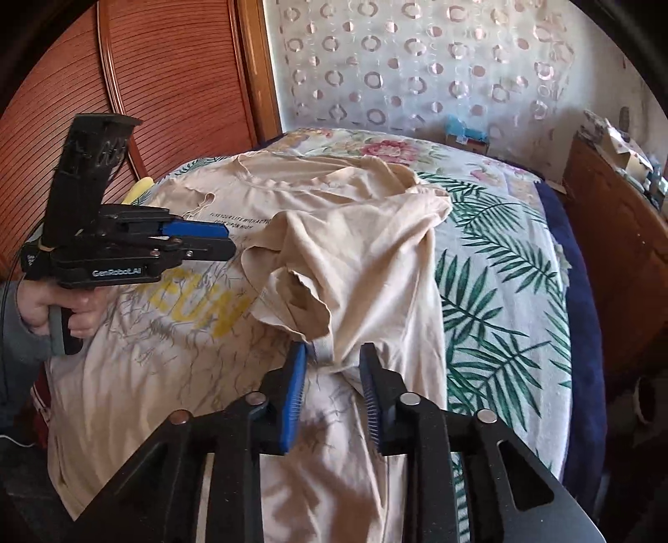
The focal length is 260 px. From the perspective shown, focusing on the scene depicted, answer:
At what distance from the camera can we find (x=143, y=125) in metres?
0.62

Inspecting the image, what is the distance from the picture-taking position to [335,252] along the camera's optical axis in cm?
20.0

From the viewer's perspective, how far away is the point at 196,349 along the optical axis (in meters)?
0.17

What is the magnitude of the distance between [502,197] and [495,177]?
87.8 cm

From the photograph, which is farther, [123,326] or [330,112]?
[330,112]

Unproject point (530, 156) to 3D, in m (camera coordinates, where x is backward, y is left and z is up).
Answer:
(-1.285, -1.433, 0.941)

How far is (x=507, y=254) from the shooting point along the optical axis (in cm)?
20.5

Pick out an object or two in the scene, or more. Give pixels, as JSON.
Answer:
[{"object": "wooden headboard panel", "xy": [146, 75]}]

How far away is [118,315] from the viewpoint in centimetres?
20.5

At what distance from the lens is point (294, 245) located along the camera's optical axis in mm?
201

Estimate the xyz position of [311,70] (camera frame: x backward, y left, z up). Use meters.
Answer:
(-1.531, 0.170, 1.721)

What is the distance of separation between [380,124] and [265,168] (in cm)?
177.8

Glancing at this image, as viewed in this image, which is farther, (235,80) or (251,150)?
(251,150)

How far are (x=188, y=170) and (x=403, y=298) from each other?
506 millimetres

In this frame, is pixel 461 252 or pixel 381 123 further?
pixel 381 123

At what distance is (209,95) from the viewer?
0.82 meters

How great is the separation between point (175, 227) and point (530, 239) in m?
0.35

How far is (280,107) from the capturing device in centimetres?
189.6
